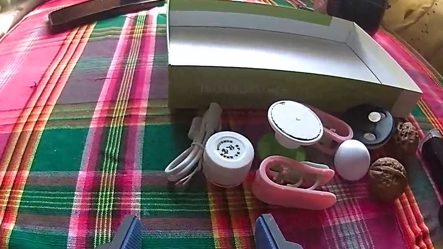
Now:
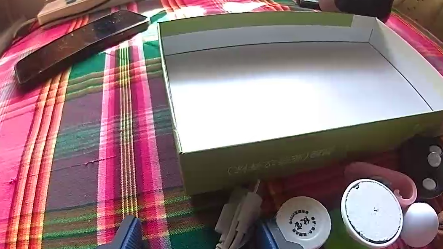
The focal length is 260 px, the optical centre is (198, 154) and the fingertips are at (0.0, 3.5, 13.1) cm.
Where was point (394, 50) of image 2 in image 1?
[366, 50]
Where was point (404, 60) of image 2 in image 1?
[373, 58]
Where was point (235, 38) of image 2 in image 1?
[230, 21]
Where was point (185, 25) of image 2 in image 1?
[190, 3]
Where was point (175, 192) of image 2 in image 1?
[158, 101]
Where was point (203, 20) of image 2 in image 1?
[206, 1]
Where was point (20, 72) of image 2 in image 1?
[53, 18]
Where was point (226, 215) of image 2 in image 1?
[196, 122]
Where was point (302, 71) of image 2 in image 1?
[281, 51]
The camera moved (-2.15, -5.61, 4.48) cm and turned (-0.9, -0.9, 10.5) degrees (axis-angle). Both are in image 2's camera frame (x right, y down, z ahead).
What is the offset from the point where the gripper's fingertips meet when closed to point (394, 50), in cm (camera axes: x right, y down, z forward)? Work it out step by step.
In image 1: (366, 50)
Lens distortion: too large to triangulate
Depth: about 19.9 cm
Right of the camera: about 20.6 cm
Down from the camera: about -10.9 cm
From the fingertips = (right, down, depth) - fingertips = (20.6, -10.9, 19.9) - (0.0, 3.5, 13.1) = (20.6, -14.4, 6.8) cm
Is that point where the fingertips would close? no
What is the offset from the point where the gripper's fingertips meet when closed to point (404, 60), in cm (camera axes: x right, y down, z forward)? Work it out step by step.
In image 1: (373, 58)
Lens distortion: too large to triangulate
Depth: about 18.8 cm
Right of the camera: about 20.9 cm
Down from the camera: about -9.4 cm
From the fingertips = (right, down, depth) - fingertips = (20.9, -9.4, 18.8) - (0.0, 3.5, 13.1) = (20.9, -12.9, 5.7) cm
Is that point where the fingertips would close? no
